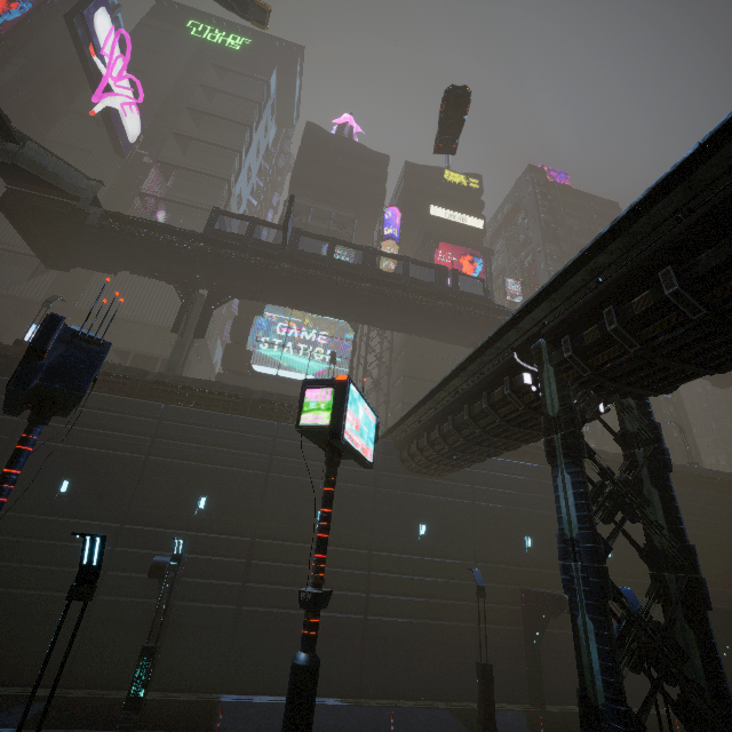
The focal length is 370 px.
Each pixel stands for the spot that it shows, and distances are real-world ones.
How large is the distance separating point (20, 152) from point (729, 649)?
147 ft

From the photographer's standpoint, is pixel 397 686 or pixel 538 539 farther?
pixel 538 539

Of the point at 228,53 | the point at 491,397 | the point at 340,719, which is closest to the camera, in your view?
the point at 491,397

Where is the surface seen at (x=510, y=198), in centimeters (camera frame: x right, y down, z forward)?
(2404, -2784, 6081)

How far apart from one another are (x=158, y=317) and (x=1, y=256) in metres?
16.5

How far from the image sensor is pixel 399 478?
828 inches

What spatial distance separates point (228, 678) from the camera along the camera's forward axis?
51.6 feet

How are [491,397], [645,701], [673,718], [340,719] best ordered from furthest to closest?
[673,718], [340,719], [491,397], [645,701]

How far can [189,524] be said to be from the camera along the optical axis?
699 inches

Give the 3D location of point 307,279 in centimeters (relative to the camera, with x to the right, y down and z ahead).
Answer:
(-433, -635, 2691)

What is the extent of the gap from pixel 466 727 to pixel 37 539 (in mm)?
19777

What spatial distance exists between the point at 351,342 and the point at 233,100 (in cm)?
4658

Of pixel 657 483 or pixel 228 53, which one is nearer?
pixel 657 483

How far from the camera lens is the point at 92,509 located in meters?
17.1

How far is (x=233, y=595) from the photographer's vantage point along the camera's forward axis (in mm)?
16844

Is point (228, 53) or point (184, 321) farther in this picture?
point (228, 53)

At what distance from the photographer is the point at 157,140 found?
47.7 m

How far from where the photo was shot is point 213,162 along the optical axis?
161 ft

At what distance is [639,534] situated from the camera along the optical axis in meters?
23.3

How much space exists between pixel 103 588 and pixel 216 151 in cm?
5279

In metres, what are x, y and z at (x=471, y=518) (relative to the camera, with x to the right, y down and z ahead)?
(6.15, 8.88, 21.28)

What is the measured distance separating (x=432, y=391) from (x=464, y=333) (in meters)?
17.1

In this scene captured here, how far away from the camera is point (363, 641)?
17.7 metres
